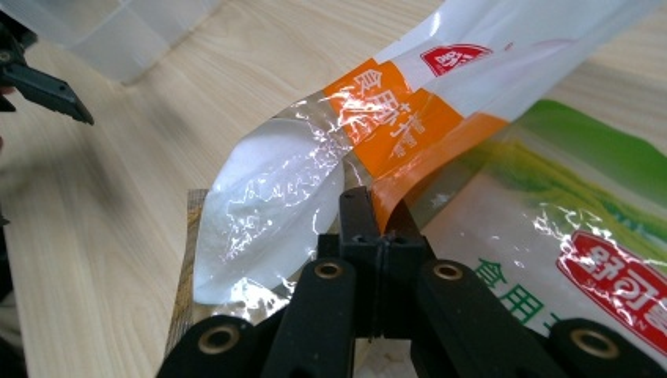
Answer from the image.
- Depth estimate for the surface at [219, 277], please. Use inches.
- 5 inches
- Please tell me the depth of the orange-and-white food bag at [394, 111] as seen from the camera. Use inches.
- 6 inches
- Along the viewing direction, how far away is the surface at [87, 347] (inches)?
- 7 inches
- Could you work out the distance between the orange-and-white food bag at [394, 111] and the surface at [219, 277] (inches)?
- 4 inches
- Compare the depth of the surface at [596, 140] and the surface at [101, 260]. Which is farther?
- The surface at [101, 260]
